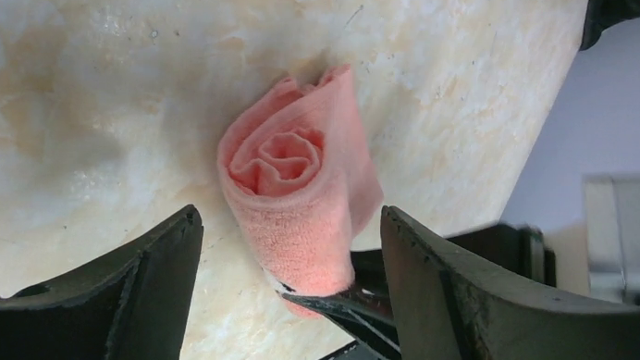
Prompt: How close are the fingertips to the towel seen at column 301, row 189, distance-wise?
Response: 0.023 m.

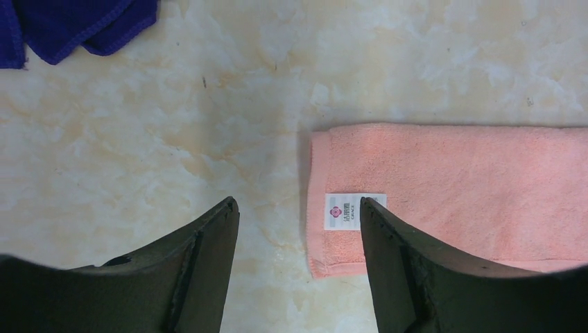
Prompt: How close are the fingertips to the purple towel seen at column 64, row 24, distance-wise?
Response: 0.216 m.

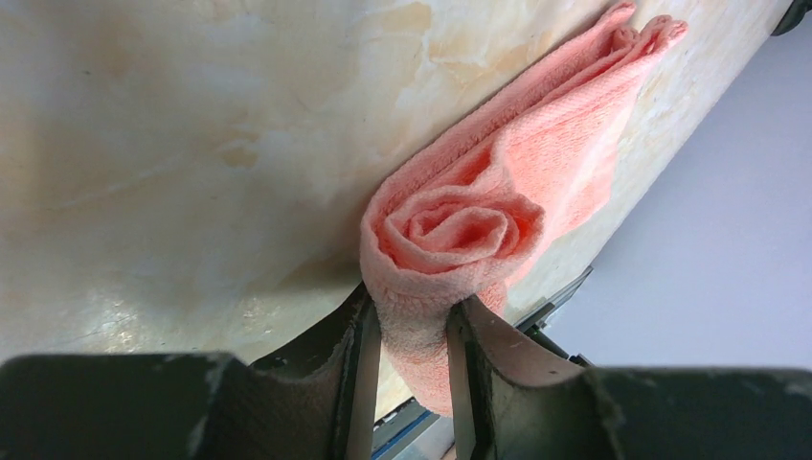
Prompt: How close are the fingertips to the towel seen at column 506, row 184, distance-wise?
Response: 0.048 m.

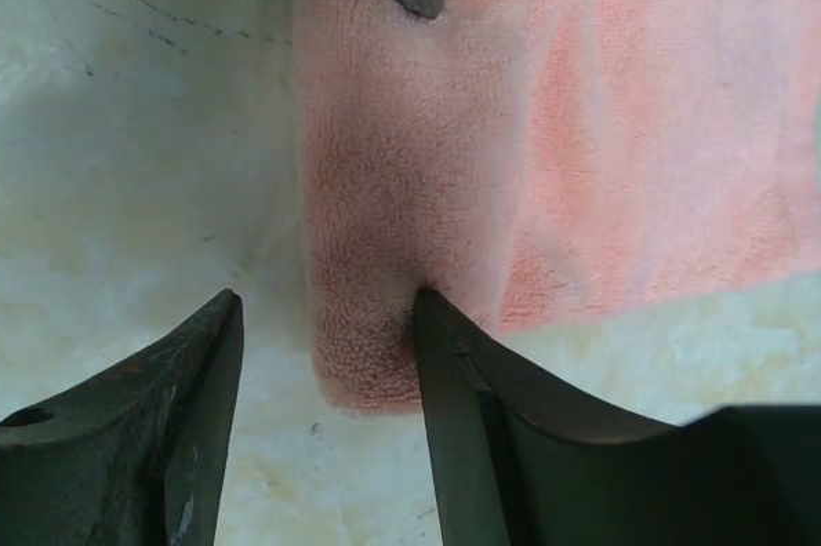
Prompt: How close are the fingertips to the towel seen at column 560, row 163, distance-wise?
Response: 0.072 m.

